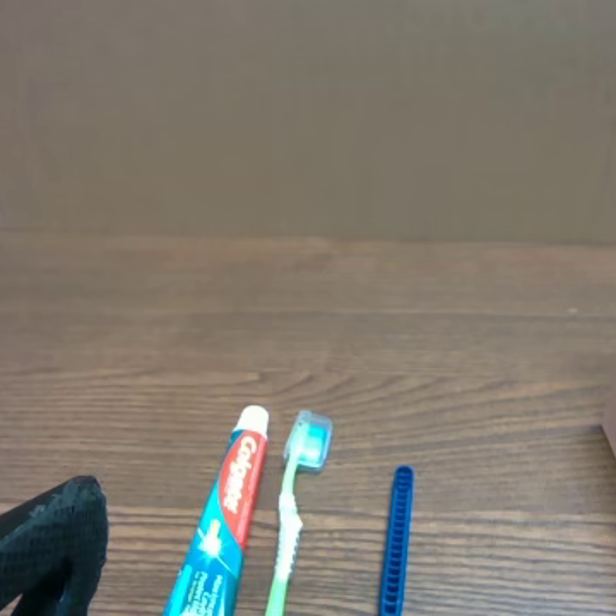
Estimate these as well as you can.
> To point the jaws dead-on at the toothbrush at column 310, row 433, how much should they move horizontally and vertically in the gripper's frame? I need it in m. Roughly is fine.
0.04 m to the left; 0.14 m down
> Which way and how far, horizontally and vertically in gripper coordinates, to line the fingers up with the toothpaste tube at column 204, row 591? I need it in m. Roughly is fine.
0.08 m to the left; 0.15 m down
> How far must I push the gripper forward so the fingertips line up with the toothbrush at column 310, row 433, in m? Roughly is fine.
0.20 m
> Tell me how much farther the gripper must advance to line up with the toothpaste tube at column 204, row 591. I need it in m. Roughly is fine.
0.09 m
